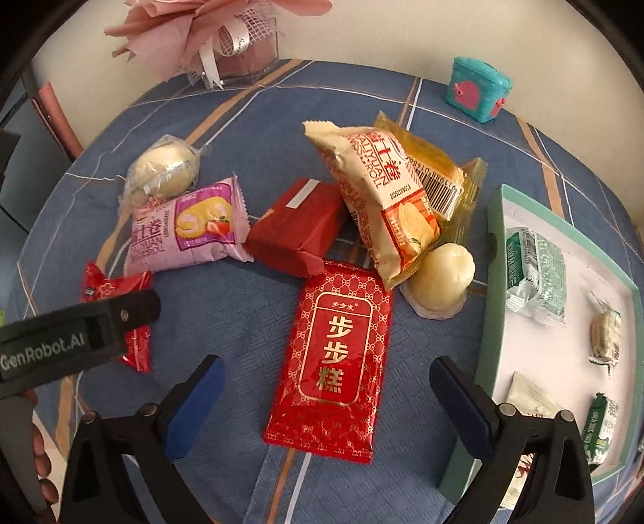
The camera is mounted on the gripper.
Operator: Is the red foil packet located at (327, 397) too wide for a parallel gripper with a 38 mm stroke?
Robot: Yes.
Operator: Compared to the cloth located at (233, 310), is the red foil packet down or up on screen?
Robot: down
